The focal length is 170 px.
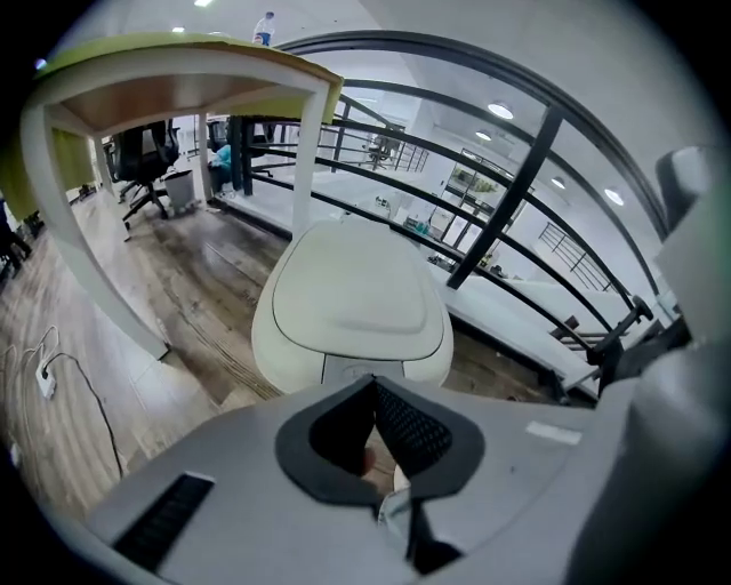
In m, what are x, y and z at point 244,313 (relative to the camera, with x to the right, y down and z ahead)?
(-0.438, 0.080, 0.534)

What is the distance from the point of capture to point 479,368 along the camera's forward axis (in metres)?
0.634

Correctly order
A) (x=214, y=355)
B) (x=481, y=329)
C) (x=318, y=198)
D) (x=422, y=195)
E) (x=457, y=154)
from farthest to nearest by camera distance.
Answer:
(x=318, y=198)
(x=481, y=329)
(x=422, y=195)
(x=457, y=154)
(x=214, y=355)

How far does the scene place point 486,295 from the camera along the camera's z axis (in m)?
0.831

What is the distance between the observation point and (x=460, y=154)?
0.459 m

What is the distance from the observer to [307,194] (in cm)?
61.3

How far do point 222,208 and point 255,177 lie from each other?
0.352 m

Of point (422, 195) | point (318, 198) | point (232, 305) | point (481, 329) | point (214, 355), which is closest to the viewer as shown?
point (214, 355)

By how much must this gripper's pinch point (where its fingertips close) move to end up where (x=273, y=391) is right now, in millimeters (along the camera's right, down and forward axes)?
(-273, 228, 297)

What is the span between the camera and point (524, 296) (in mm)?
636

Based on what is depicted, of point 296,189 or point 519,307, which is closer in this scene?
point 296,189

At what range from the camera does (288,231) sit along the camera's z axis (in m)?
0.819

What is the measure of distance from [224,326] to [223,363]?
0.136 meters

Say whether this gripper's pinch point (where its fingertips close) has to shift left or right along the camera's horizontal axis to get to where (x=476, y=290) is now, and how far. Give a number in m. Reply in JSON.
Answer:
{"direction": "right", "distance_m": 0.574}

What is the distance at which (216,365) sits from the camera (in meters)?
0.394

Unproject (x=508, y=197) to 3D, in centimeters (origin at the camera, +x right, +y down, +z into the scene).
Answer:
(49.3, -33.0, 46.0)

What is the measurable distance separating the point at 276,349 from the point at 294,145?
1.783 metres

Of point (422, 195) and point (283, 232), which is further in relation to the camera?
point (283, 232)

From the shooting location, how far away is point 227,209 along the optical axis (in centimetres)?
91.3

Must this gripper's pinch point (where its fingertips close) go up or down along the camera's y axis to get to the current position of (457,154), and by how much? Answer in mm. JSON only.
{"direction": "up", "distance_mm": 524}

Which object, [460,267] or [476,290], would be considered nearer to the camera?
[460,267]

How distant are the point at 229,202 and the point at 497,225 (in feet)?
4.882

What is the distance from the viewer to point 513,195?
449 mm

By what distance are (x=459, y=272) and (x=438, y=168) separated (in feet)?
18.896

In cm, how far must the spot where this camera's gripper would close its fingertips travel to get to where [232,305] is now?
66.4

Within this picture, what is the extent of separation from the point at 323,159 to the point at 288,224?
1.220ft

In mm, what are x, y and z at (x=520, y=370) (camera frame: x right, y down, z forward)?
(769, 404, 657)
